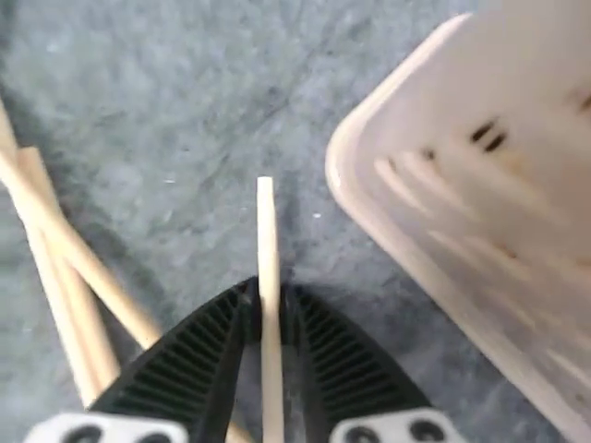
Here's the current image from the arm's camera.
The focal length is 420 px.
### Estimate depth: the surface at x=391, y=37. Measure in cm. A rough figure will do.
About 13 cm.

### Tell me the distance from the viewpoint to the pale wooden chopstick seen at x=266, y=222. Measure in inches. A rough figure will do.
About 5 in.

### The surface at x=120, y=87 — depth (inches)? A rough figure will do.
About 5 in.

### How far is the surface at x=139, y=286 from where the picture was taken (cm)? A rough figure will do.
About 12 cm.

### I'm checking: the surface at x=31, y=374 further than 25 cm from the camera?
No.

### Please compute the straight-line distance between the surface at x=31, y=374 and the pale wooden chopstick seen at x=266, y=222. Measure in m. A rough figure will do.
About 0.08 m.

